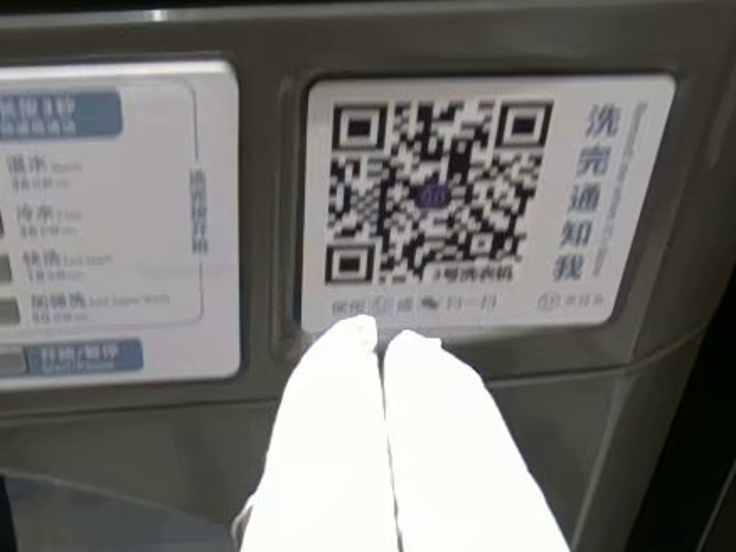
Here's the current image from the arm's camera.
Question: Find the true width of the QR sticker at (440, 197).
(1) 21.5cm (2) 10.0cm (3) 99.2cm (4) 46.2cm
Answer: 2

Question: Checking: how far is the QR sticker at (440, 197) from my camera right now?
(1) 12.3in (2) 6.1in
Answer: 1

